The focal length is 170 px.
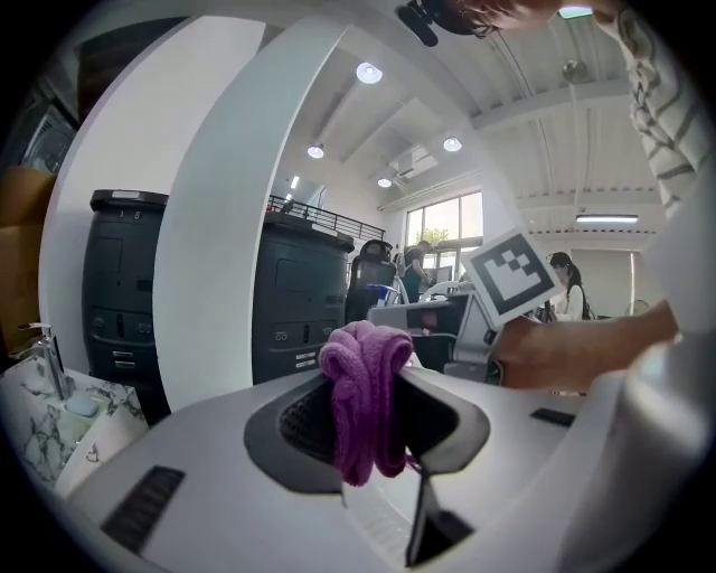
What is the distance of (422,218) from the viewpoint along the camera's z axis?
595.1 cm

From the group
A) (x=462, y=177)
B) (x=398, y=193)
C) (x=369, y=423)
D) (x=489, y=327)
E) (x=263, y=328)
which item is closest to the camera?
(x=369, y=423)

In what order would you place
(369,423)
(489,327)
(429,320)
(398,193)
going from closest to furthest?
(369,423), (489,327), (429,320), (398,193)

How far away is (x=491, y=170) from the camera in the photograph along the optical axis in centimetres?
341.4

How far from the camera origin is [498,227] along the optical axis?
3541mm

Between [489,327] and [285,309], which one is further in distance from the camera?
[285,309]

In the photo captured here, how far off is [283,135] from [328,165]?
622.6 centimetres

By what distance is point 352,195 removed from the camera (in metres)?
5.959

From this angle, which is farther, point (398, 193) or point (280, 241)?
point (398, 193)

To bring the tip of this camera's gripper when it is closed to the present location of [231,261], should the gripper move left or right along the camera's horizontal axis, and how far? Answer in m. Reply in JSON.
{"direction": "left", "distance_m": 0.269}

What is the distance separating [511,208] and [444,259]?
8.445 feet

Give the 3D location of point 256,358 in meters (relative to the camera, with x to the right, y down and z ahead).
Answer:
(-0.410, 0.289, 0.578)

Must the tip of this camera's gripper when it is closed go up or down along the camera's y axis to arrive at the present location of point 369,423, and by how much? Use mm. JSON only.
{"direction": "down", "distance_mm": 24}

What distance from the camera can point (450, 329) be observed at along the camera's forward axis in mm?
143

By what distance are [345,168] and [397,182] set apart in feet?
6.567

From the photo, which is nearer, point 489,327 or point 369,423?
point 369,423

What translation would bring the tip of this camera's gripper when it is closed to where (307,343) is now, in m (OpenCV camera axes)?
(-0.248, 0.205, 0.610)

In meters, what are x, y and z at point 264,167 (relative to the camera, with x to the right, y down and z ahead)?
(-0.212, -0.262, 0.300)

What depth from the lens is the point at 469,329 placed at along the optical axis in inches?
4.81

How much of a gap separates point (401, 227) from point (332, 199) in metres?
2.846

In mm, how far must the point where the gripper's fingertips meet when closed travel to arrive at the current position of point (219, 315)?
342

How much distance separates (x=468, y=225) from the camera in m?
4.550

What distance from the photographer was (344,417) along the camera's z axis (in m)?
0.081

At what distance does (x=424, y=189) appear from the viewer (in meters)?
5.084

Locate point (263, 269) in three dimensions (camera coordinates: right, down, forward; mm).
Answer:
(-361, -61, 578)

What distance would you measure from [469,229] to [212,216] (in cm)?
581.5

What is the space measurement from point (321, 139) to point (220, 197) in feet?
19.343
